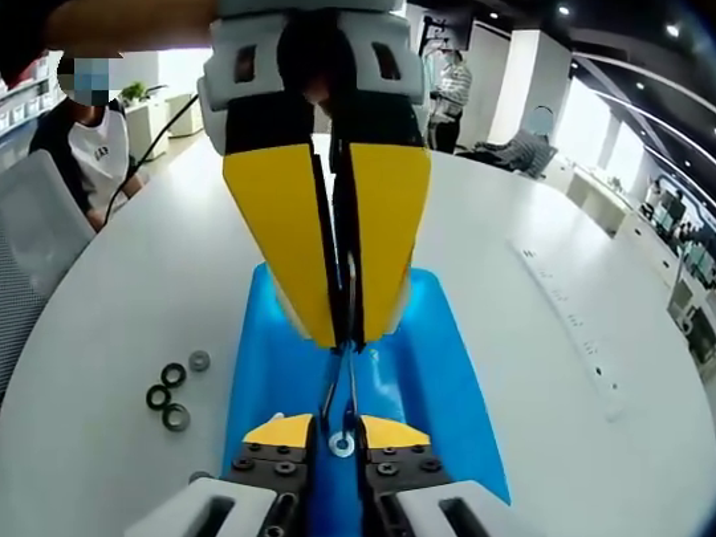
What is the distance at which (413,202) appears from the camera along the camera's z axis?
6.5 cm

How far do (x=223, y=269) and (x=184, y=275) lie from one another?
0.124 ft

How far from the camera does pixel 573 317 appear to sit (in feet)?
0.882

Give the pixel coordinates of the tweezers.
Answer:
[352, 383]

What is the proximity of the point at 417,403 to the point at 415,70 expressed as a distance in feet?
0.580

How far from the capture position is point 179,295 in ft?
0.663

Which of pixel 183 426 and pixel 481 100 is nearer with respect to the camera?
pixel 183 426

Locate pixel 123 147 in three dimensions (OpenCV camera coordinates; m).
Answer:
(-0.698, -0.392, 0.572)

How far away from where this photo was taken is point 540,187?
2.442 ft

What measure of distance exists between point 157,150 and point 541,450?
12.214ft

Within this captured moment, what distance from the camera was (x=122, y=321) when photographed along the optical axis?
16.7 cm

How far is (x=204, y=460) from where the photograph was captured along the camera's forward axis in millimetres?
113

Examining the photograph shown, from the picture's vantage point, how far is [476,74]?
123.92 inches

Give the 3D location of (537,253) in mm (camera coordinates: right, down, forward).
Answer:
(277, -28, 369)

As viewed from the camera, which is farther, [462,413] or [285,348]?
[285,348]

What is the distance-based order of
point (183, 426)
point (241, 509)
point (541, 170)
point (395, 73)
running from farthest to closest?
point (541, 170)
point (183, 426)
point (395, 73)
point (241, 509)

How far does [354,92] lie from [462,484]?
110 mm

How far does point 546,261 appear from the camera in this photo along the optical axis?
0.359m
